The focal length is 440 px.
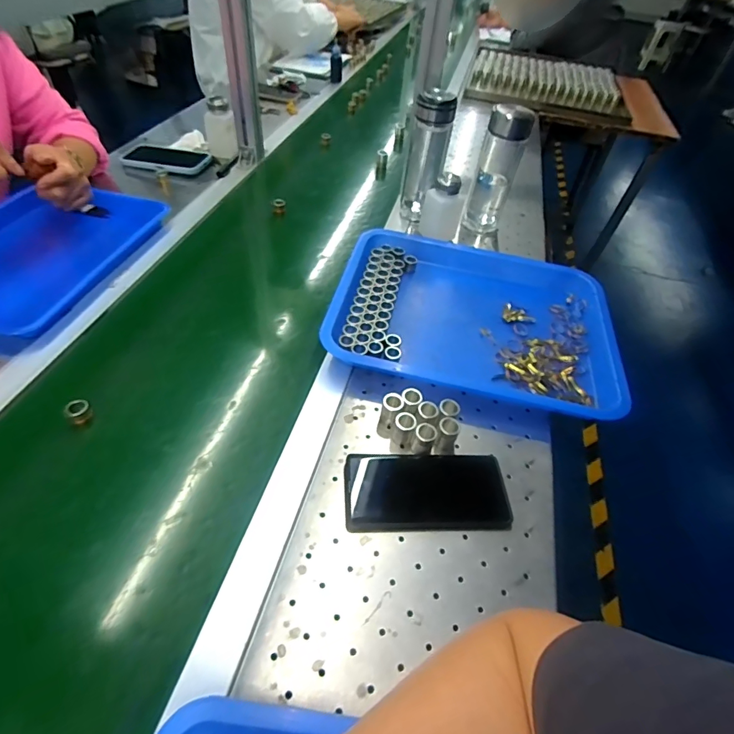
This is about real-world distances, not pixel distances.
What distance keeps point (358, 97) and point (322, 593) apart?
4.117ft

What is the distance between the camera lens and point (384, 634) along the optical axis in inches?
14.16

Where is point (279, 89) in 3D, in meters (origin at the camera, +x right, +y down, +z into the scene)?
(-0.246, -0.775, 1.221)

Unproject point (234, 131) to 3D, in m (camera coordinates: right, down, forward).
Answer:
(-0.264, -0.469, 0.868)

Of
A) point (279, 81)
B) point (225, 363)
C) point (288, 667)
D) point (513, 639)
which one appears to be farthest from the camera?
point (279, 81)

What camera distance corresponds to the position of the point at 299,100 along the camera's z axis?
1.17m

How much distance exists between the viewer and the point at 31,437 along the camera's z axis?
440mm

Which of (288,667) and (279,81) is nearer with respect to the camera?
(288,667)

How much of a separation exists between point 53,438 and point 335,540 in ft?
1.00

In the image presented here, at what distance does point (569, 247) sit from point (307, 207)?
169.3 cm

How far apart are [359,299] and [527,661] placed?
0.44 m

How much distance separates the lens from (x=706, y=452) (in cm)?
141.6

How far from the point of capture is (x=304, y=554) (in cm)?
39.2

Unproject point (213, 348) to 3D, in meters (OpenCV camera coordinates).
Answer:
(-0.196, -0.023, 0.557)

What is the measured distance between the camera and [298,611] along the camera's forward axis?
0.36m

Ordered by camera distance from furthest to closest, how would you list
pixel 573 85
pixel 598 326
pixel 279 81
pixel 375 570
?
pixel 573 85
pixel 279 81
pixel 598 326
pixel 375 570

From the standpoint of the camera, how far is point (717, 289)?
84.01 inches

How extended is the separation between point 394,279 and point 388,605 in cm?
42.4

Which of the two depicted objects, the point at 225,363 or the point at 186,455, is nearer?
the point at 186,455

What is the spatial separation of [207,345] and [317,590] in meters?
0.33

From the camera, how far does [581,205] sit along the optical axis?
87.65 inches

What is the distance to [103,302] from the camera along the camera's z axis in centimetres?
58.3

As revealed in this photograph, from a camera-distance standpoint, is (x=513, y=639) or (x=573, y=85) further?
(x=573, y=85)
